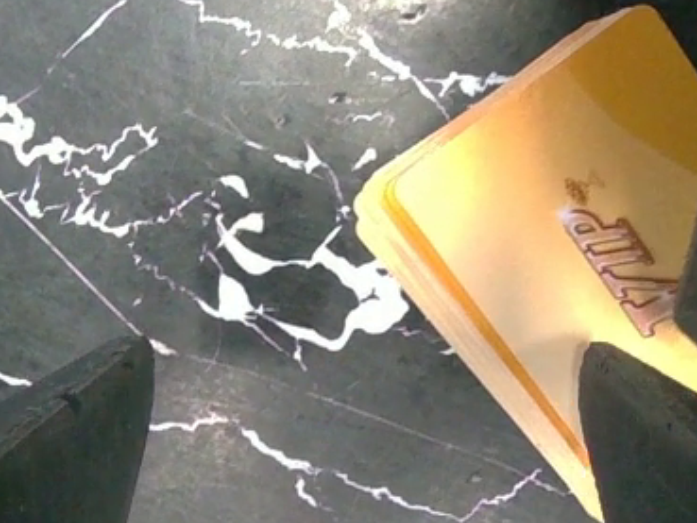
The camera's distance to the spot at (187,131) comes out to 16 cm.
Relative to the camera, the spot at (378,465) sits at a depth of 18 cm.
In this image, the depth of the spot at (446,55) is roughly 15 cm.
